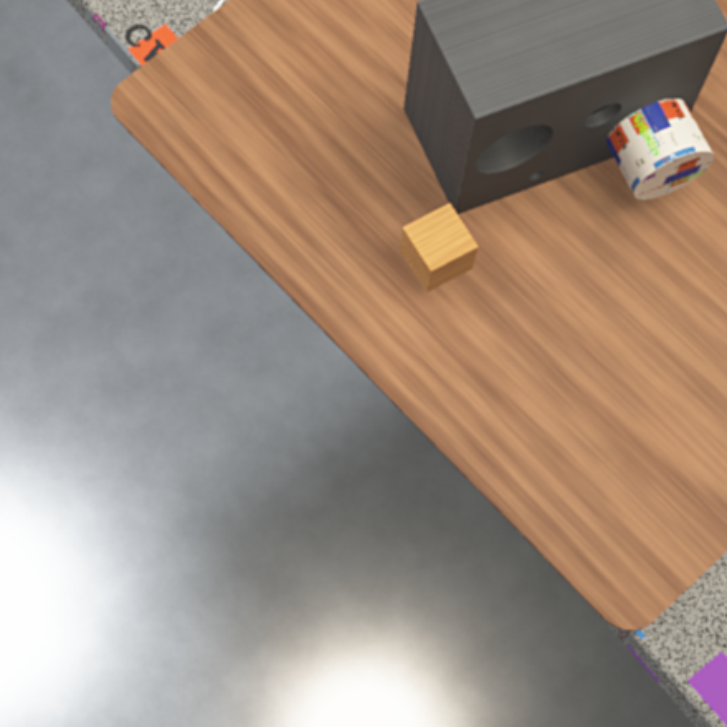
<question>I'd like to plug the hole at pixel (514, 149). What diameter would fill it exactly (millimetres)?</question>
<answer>46</answer>
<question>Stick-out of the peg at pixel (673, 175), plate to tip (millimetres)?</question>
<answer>36</answer>
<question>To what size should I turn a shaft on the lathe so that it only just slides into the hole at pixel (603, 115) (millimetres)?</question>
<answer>22</answer>
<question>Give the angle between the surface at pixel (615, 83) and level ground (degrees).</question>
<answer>90</answer>
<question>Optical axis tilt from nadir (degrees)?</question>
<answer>21</answer>
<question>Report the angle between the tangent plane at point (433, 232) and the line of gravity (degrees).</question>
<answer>90</answer>
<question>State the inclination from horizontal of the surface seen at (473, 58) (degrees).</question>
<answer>0</answer>
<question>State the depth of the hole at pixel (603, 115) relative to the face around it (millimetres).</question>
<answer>8</answer>
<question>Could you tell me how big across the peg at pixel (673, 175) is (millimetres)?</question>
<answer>49</answer>
